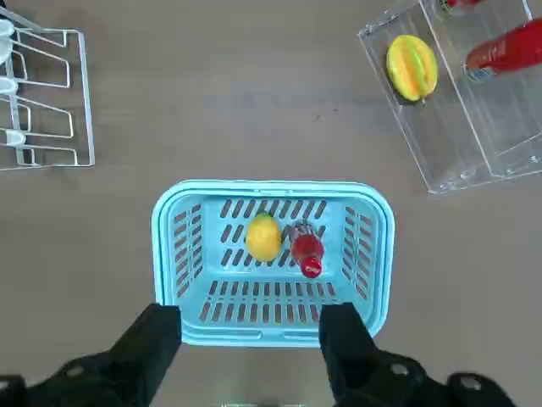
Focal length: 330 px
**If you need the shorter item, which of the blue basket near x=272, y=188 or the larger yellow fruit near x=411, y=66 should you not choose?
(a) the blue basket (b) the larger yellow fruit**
(a)

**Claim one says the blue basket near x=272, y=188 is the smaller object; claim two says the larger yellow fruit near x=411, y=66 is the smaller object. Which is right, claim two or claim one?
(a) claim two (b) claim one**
(a)

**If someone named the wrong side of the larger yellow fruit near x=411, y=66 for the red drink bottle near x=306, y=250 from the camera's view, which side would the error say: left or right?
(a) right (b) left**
(a)

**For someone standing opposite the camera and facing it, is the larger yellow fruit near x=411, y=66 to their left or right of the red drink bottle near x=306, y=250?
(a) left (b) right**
(a)

